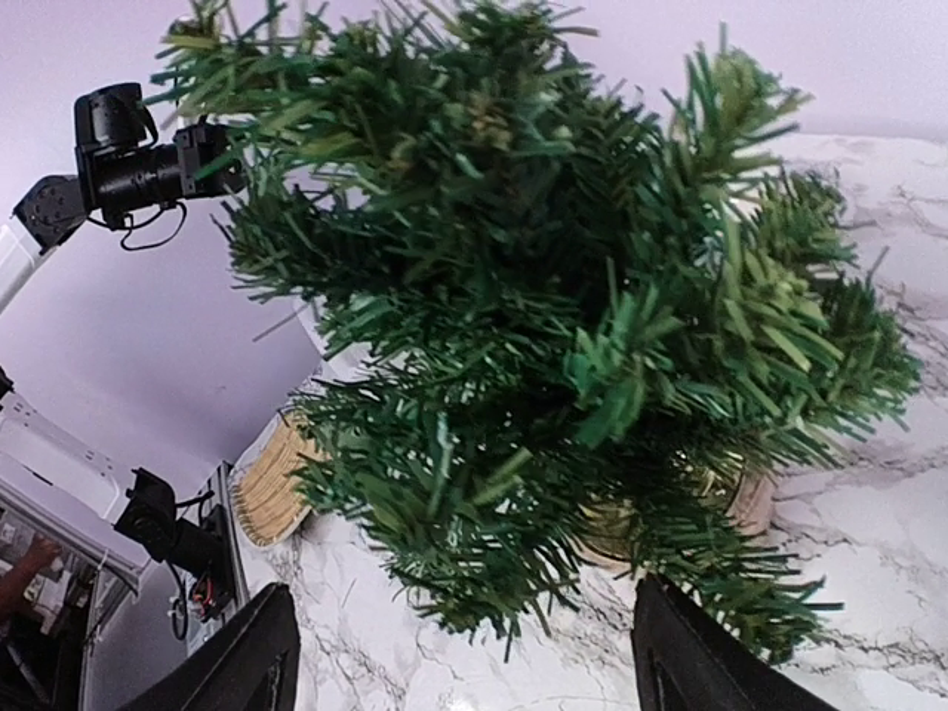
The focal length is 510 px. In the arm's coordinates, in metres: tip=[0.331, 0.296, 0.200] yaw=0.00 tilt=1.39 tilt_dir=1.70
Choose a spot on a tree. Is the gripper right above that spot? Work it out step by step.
Tree: at (643, 233)
Spot straight below the gripper: (693, 701)
Offset right in the picture: about 0.064 m, after correcting for the viewing angle (in raw pixels, the point is left of the landing spot)
Offset up in the picture: about 0.077 m
Picture right, in the arm's axes = (cos(yaw), sin(yaw)) = (cos(0.00), sin(0.00)) = (1.000, 0.000)
Picture up, in the arm's axes = (-sin(yaw), cos(yaw)) = (0.000, 1.000)
Move = offset right * picture right + offset up * picture up = 0.064 * (1.000, 0.000) + 0.077 * (0.000, 1.000) = (0.064, 0.077) m
Goal = tip + move = (0.331, 0.296) + (0.064, 0.077) = (0.395, 0.373) m
Length of the move = sqrt(0.064^2 + 0.077^2) = 0.100 m
Lined up (within 0.02 m)? 0.100 >= 0.02, so no
